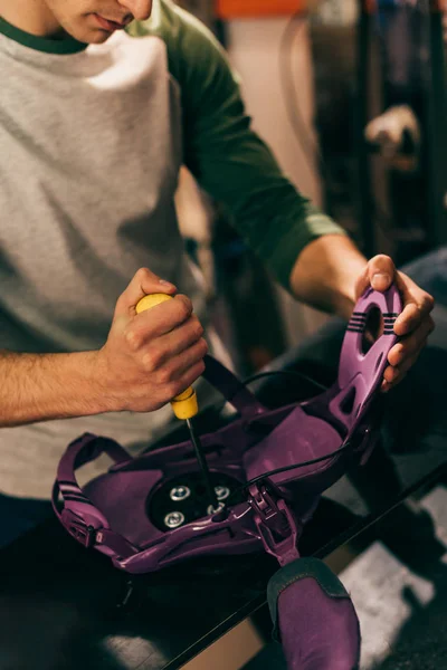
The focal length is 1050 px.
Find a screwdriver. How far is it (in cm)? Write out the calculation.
Location: (184, 405)
Edges: (151, 294), (216, 510)
Size in pixels = √((216 - 151)² + (510 - 294)²) = 226 px
Real size ≈ 18.3 cm
Depth = focal length × real size / size in pixels = 1050 × 18.3 / 226 = 85.0 cm
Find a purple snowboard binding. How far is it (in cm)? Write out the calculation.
Location: (247, 490)
Edges: (113, 561), (378, 420)
Size in pixels = √((378 - 113)² + (561 - 420)²) = 300 px
Real size ≈ 24.6 cm
Depth = focal length × real size / size in pixels = 1050 × 24.6 / 300 = 86.1 cm
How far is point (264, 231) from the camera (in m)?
1.20
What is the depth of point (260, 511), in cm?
79.2
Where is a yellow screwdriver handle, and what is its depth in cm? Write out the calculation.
Location: (188, 395)
Edges: (150, 294), (190, 418)
Size in pixels = √((190 - 150)² + (418 - 294)²) = 130 px
Real size ≈ 10.6 cm
Depth = focal length × real size / size in pixels = 1050 × 10.6 / 130 = 85.6 cm
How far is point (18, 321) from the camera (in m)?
1.05
